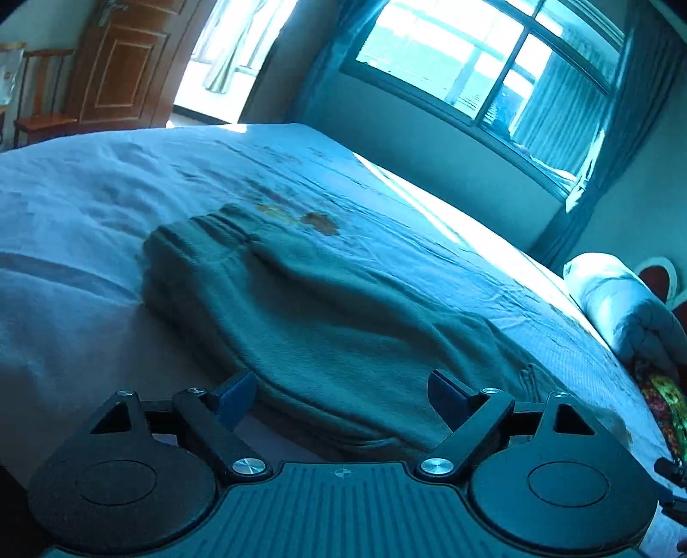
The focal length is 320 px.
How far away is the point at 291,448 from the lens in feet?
0.50

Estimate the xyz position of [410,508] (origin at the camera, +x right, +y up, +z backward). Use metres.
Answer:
(0.012, -0.039, -0.050)

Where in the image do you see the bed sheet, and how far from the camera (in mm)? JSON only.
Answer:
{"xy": [86, 205], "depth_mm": 222}

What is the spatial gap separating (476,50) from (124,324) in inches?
84.82

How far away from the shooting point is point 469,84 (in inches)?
58.98

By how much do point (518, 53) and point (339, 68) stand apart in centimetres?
108.8

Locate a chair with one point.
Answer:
[37,90]

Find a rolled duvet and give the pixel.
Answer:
[622, 309]

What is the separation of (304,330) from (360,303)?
54 mm

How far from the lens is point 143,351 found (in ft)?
0.50

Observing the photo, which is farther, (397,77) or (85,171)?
(397,77)

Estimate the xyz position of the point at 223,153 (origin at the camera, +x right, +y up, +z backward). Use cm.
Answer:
(-20.8, 25.1, -49.3)

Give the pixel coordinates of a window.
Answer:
(494, 56)

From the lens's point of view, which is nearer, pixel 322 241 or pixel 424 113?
pixel 322 241

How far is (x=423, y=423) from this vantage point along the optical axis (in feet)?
0.61

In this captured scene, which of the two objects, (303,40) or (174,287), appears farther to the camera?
(303,40)

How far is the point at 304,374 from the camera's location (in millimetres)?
181

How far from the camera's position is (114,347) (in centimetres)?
14.3

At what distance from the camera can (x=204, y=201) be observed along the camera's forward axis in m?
0.34

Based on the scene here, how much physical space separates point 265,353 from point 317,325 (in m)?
0.05

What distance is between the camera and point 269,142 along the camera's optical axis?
2.262 feet
